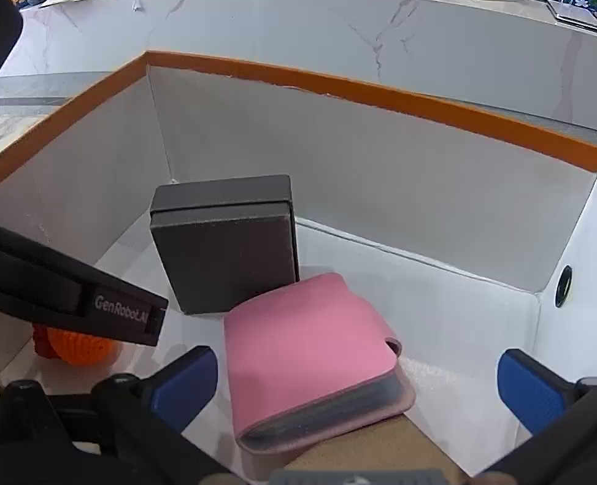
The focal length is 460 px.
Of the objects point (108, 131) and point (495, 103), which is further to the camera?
point (495, 103)

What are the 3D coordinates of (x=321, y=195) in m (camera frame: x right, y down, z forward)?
(0.015, -0.031, 0.301)

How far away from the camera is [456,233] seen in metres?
0.271

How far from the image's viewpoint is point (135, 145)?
0.321 meters

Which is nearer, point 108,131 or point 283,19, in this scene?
point 108,131

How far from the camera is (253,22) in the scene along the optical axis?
1.159m

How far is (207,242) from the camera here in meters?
0.243

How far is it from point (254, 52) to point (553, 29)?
2.833 ft

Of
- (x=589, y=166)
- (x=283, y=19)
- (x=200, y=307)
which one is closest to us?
(x=589, y=166)

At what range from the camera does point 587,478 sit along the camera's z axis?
0.050 meters

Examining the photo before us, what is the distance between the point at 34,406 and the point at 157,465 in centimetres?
3.5

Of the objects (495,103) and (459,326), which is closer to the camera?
(459,326)

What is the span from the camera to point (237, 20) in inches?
45.69

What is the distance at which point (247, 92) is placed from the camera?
0.277 metres

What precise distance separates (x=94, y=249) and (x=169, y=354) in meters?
0.116

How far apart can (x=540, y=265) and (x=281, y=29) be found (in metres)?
1.110

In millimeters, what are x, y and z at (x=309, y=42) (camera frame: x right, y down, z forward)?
(16, -550, 1181)

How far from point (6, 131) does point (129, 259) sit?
301mm

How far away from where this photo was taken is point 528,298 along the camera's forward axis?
26.6 cm

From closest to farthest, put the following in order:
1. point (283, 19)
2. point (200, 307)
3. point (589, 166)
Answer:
1. point (589, 166)
2. point (200, 307)
3. point (283, 19)

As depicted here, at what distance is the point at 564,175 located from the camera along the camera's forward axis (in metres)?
0.209

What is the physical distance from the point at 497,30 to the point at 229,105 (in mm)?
1130

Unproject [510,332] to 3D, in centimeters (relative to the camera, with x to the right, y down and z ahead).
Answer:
(12.6, 5.4, 25.0)
